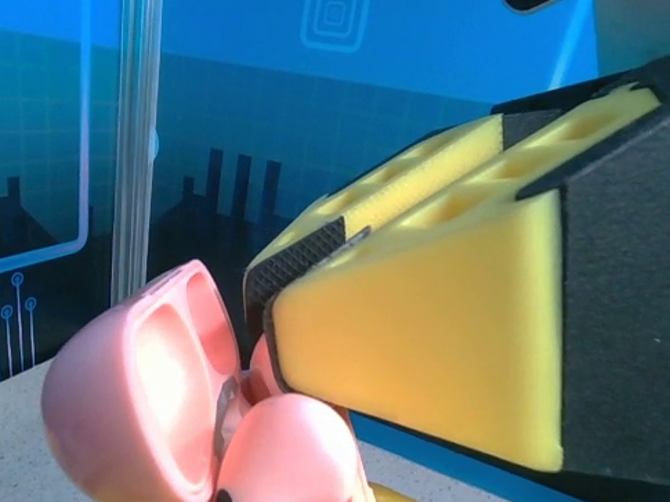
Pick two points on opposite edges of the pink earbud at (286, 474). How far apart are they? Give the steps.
True size ≈ 1.4 cm
Endpoints: (224, 456), (351, 494)
Size in the image = √((351 - 224)² + (494 - 456)²) = 133 px
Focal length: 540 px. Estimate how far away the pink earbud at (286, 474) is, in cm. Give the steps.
Depth = focal length × true size / size in the image = 540 × 1.4 / 133 = 5.7 cm
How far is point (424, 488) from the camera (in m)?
0.601
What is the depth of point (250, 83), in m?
0.667
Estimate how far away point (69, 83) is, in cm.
64.7
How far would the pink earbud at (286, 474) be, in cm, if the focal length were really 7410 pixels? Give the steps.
Depth = focal length × true size / size in the image = 7410 × 1.4 / 133 = 78.0 cm
